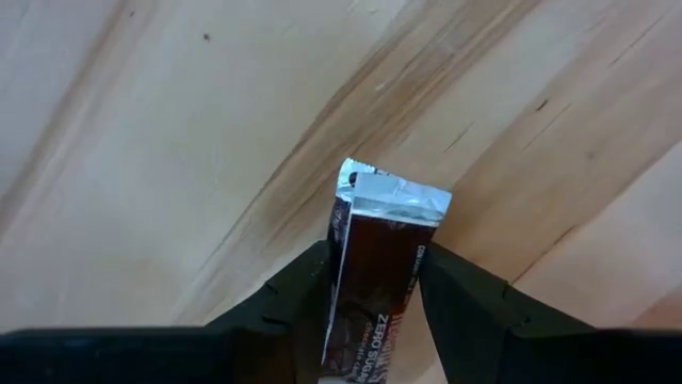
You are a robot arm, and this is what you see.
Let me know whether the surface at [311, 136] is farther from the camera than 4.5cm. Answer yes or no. Yes.
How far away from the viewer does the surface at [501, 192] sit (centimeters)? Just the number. 10.4
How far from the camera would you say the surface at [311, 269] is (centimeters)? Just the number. 8.3
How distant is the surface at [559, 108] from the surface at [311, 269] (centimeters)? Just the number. 8.2
